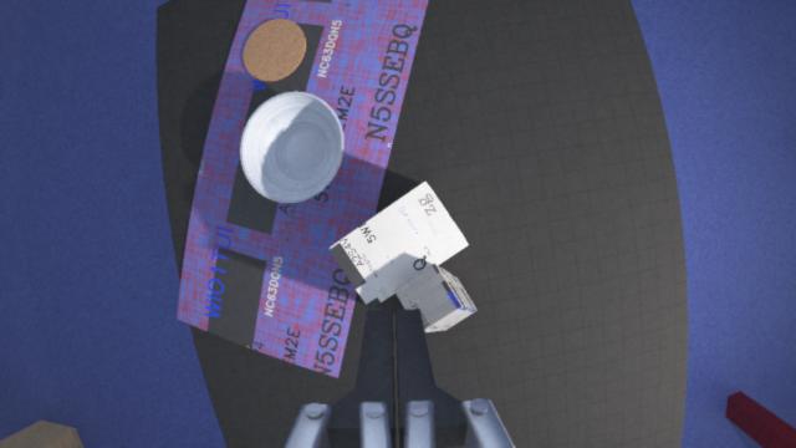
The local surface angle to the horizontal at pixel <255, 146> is 60°.
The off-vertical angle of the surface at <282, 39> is 90°.
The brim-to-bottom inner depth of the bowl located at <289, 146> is 5.5 centimetres.
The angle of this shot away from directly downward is 7°.
